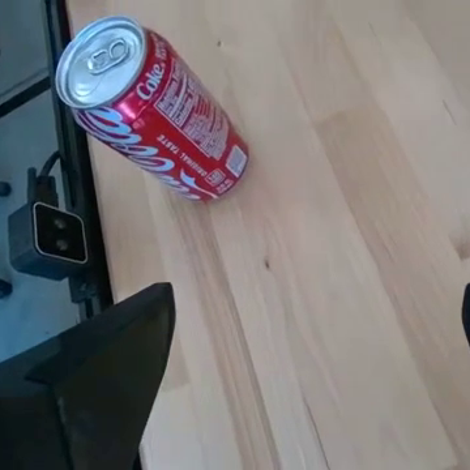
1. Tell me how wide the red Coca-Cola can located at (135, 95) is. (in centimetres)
Around 5.9 centimetres across.
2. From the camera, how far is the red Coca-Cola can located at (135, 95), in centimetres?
The camera is 20.9 centimetres from the red Coca-Cola can located at (135, 95).
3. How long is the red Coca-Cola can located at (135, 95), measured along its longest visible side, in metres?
Roughly 0.125 metres.
